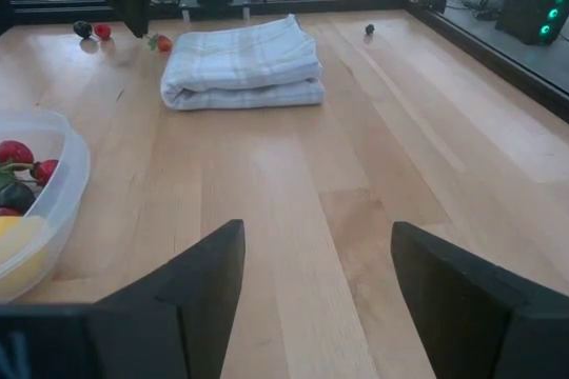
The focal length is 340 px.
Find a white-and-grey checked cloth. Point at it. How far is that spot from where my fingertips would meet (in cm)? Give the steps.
Where the fingertips would meet: pixel (316, 246), depth ≈ 10.9 cm
White-and-grey checked cloth: pixel (246, 67), depth ≈ 35.8 cm
Ahead = object depth - fingertip depth = 35.8 - 10.9 = 24.9 cm
Right of the fingertips ≈ -5.0 cm
Down from the fingertips ≈ -14.4 cm
Distance = √(ahead² + right² + down²) = √(24.9² + (-5.0)² + (-14.4)²) = 29.2 cm
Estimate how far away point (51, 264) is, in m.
0.209
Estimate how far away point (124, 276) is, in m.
0.219
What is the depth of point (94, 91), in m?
0.404
